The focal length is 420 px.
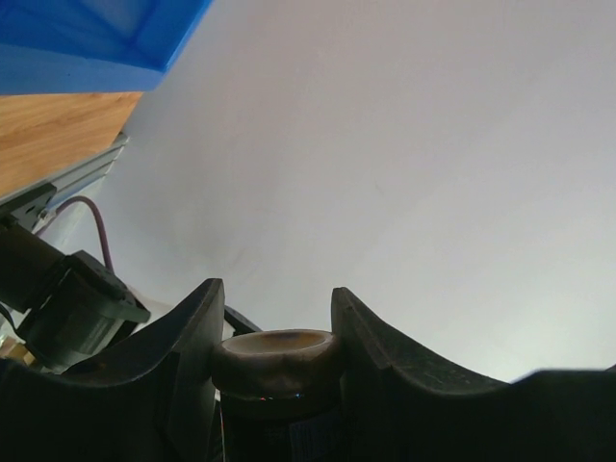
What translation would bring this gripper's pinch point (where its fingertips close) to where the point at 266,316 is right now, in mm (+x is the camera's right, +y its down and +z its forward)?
(-64, 131, 582)

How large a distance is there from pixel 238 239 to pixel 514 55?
48.3 cm

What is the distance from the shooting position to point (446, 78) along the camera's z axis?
0.600 m

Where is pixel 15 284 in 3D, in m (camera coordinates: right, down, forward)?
(-0.243, 0.044, 0.325)

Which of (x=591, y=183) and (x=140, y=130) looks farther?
(x=591, y=183)

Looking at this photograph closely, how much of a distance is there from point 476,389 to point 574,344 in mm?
891

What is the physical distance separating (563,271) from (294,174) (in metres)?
0.475

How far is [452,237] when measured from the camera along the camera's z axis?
686mm

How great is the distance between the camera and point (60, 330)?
318mm

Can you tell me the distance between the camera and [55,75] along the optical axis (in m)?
0.091

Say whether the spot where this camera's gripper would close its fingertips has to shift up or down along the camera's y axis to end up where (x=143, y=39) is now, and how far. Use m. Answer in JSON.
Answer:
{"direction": "up", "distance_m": 0.100}

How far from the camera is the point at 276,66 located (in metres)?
0.582

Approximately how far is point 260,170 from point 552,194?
45.2 cm

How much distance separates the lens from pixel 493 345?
765mm

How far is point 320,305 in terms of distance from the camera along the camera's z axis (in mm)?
726

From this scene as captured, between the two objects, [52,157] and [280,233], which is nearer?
[52,157]

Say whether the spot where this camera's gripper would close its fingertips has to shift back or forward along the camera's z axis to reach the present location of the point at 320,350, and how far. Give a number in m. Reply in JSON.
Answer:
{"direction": "back", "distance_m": 0.067}

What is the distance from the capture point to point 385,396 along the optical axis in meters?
0.033

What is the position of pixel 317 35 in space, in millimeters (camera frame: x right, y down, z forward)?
(11, -267, 569)

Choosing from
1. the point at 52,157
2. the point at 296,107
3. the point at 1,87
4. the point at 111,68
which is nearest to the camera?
the point at 1,87

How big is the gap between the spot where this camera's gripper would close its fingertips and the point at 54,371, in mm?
117

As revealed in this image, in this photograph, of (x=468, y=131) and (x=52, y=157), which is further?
(x=468, y=131)

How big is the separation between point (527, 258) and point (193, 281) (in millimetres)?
557

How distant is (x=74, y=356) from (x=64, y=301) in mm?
45

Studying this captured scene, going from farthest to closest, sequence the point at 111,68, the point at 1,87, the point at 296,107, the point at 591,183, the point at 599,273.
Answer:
1. the point at 599,273
2. the point at 591,183
3. the point at 296,107
4. the point at 111,68
5. the point at 1,87

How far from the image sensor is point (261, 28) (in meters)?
0.562

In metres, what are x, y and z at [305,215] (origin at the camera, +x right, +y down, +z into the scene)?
(-0.006, -0.025, 0.667)
